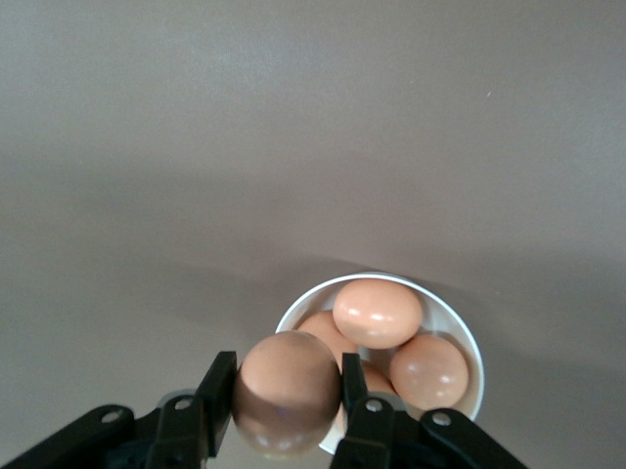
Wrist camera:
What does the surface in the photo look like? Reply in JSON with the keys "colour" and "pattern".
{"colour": "grey", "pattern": "plain"}
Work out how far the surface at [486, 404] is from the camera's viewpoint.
approximately 253 millimetres
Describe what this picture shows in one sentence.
A black gripper holds a brown egg near a white bowl containing more brown eggs on a plain grey surface.
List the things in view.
Brown eggs, white bowl, black gripper
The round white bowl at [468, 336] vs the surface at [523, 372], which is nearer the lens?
the round white bowl at [468, 336]
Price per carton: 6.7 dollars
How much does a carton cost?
A carton costs 6.7 dollars.
